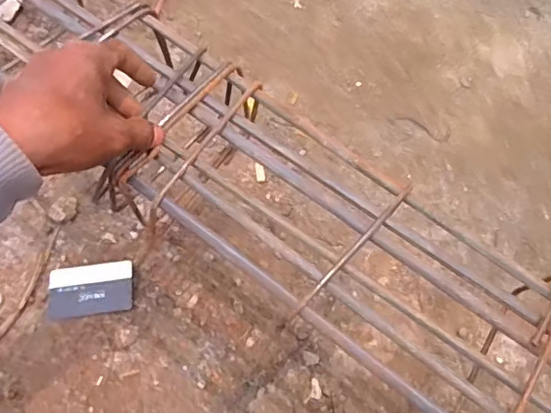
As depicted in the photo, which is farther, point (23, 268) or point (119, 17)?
point (23, 268)

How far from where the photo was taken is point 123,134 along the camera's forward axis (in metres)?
0.354

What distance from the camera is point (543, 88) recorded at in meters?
0.711

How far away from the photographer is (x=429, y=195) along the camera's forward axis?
2.084 feet

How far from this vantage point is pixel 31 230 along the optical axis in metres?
0.616

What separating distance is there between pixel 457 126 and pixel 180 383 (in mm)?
454

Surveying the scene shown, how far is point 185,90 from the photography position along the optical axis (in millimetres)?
450

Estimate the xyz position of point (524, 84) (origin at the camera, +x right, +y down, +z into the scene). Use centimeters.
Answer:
(33.5, -16.4, 71.0)

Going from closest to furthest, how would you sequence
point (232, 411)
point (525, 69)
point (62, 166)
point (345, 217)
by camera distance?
point (62, 166) → point (345, 217) → point (232, 411) → point (525, 69)

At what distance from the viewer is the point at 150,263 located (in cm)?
61.3

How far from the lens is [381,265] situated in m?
0.600

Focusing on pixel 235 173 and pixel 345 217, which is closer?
pixel 345 217

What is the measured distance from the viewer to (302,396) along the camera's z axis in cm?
53.9

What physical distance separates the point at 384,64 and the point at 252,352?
418 millimetres

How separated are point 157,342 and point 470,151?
43.4 centimetres

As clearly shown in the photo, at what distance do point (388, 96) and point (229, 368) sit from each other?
0.394 meters

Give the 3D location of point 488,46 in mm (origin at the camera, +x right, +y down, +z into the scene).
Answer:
(295, -222, 733)

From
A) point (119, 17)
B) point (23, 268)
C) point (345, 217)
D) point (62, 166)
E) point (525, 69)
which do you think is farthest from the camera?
point (525, 69)

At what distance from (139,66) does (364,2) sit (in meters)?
0.465

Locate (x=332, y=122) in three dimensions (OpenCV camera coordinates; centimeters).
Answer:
(7.2, -10.5, 67.4)

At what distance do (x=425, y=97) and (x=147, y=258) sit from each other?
15.95 inches

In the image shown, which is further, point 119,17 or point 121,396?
point 121,396

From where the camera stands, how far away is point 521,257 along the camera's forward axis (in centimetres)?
60.1
